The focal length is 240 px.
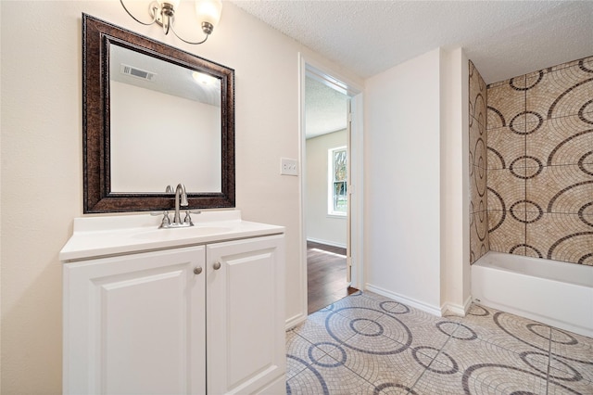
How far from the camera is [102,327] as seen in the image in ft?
2.27

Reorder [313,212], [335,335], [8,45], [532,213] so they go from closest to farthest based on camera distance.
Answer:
[8,45]
[335,335]
[532,213]
[313,212]

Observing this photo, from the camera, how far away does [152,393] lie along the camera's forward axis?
0.78 meters

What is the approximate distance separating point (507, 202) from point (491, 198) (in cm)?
14

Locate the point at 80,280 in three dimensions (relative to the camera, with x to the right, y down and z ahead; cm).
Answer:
(-61, 23, 66)

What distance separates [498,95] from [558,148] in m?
0.79

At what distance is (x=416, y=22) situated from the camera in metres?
1.64

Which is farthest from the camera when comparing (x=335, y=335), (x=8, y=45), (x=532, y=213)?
(x=532, y=213)

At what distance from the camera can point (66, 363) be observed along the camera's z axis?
65 centimetres

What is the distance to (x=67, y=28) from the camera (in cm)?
100

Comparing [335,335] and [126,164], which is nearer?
[126,164]

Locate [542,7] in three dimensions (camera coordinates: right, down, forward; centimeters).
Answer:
(158, -122, 151)

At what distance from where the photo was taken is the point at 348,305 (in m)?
2.11

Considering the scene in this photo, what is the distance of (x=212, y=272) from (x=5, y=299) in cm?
80

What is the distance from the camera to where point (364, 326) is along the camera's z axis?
1.75 m

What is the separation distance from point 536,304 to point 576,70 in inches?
84.3

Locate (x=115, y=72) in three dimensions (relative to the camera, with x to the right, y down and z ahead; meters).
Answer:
(-0.86, -0.59, 1.11)

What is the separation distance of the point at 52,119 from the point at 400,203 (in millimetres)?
2349

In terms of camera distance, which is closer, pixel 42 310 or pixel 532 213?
pixel 42 310

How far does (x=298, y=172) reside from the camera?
1.86m

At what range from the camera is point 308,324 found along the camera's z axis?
5.92 feet

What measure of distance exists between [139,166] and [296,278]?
1.28 meters

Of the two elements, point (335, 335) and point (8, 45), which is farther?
point (335, 335)
